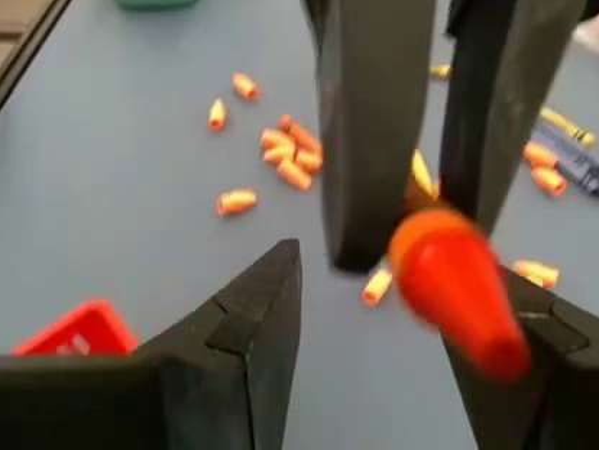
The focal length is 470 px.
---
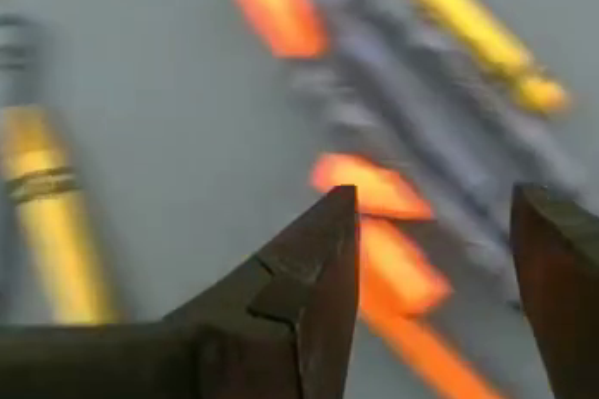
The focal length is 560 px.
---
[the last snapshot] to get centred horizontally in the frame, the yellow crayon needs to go right.
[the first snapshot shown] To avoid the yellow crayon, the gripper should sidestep left.
